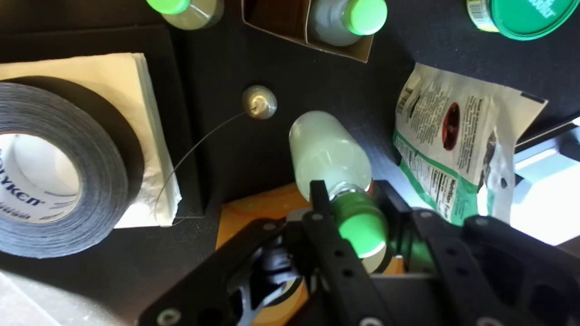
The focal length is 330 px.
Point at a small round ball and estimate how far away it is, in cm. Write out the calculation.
Position in the image: (259, 102)
Endpoints: (259, 85), (259, 119)
Size in pixels = 119 − 85 = 34 px
True size ≈ 3.8 cm
Depth = focal length × true size / size in pixels = 330 × 3.8 / 34 = 36.9 cm
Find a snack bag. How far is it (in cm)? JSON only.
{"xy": [448, 136], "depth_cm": 30.5}
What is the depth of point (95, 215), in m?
0.295
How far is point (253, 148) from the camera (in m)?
0.429
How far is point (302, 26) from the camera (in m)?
0.301
